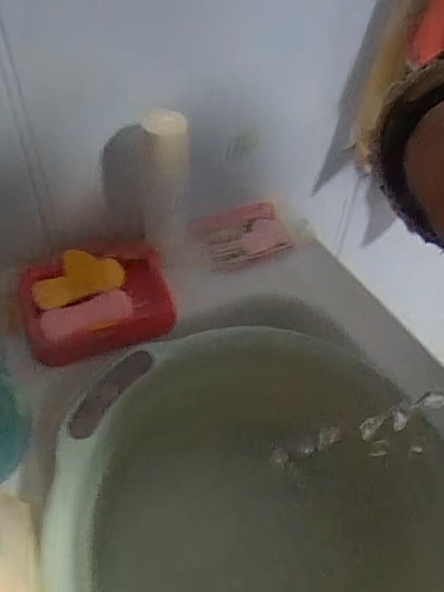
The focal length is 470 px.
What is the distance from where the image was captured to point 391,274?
783 millimetres

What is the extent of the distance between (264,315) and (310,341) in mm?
91

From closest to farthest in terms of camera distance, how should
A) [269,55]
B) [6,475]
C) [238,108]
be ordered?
[6,475]
[269,55]
[238,108]

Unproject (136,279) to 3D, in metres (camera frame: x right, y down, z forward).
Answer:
(-0.087, -0.017, 0.478)

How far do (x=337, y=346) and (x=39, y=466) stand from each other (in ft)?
0.847

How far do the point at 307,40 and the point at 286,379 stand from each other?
0.995 feet

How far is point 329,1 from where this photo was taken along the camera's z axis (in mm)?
403

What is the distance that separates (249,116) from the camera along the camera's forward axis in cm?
46.8

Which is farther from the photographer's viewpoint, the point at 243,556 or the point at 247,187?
the point at 247,187

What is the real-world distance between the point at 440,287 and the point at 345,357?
1.539 feet

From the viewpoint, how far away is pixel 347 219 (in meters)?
0.694

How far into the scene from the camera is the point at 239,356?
40.7 cm

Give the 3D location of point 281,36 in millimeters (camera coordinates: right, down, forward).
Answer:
(49, -213, 386)

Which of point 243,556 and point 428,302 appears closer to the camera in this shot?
point 243,556

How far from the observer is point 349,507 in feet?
1.366

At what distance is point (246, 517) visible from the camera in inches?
16.59

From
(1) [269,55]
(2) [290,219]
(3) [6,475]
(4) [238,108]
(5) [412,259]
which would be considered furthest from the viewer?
(5) [412,259]

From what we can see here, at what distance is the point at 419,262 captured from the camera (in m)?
0.780

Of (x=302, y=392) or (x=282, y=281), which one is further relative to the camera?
(x=282, y=281)

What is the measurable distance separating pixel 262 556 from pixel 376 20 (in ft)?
1.736

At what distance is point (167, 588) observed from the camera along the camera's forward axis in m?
0.390

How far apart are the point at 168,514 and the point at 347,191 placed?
0.465m

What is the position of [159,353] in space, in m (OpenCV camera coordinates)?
(-0.050, 0.047, 0.381)
